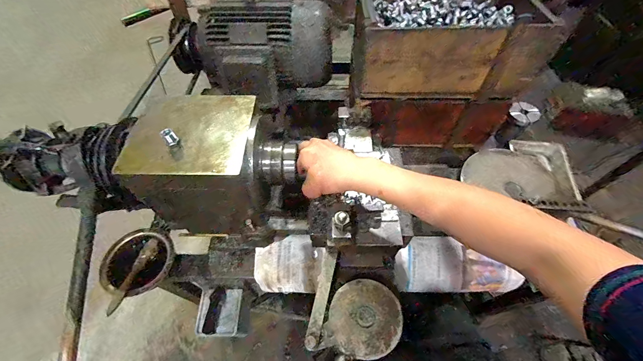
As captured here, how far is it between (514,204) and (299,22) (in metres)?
0.54

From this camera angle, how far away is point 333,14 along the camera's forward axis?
1134mm

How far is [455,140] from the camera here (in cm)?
73.4

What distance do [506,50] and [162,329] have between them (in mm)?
1525

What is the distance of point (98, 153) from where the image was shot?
0.47 meters

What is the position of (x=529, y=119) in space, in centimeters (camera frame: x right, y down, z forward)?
(52.0, -15.2, 69.9)

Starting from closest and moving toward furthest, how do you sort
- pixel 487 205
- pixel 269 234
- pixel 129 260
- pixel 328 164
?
1. pixel 487 205
2. pixel 328 164
3. pixel 269 234
4. pixel 129 260

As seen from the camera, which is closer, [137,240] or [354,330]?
[354,330]

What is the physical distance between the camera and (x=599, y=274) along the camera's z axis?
0.763 ft

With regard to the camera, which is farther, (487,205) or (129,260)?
(129,260)

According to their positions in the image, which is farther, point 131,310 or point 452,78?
point 131,310

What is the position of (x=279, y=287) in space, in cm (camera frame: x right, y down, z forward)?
(-9.2, 23.2, 60.6)

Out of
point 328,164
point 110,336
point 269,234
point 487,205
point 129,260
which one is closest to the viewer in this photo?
point 487,205

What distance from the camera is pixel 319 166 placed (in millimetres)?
378

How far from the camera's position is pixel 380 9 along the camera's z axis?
1.939ft

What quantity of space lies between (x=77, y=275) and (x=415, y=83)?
2.181ft

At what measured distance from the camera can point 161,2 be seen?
80.1cm

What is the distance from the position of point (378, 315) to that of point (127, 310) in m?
1.31

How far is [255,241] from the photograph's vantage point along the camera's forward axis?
0.50 m

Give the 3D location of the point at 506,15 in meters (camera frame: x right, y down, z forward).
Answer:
(0.395, -0.353, 0.597)

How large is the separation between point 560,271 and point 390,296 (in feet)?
0.67

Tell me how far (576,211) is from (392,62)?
43.0cm

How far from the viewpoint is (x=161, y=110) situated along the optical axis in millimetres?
439
